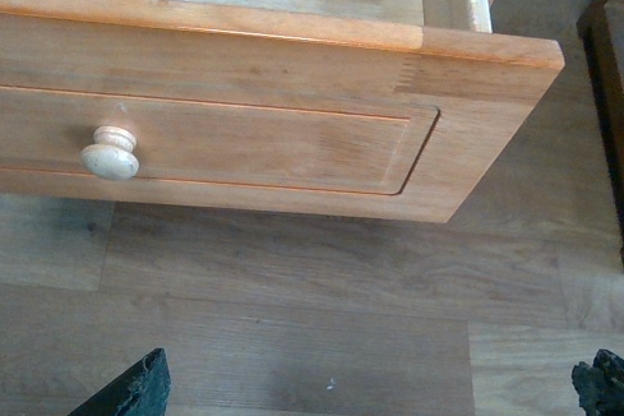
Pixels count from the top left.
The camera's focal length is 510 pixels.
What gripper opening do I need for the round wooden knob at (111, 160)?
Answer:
2.2 cm
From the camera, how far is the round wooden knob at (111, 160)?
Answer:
22.5 cm
